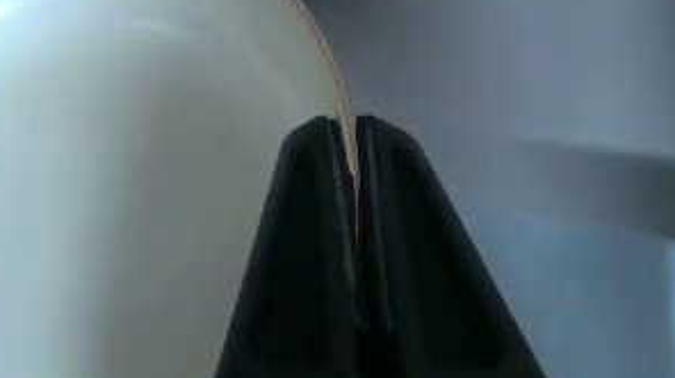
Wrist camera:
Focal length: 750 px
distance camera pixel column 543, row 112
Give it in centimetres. Approx. 52.7 cm
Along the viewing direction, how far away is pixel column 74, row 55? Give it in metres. Approx. 0.154 m
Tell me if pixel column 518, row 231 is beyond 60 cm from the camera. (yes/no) Yes
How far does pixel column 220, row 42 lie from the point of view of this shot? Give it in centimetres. Approx. 14.2 cm
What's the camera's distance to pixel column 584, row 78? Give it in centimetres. Approx. 52.5 cm
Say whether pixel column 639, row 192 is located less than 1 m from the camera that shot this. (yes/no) Yes
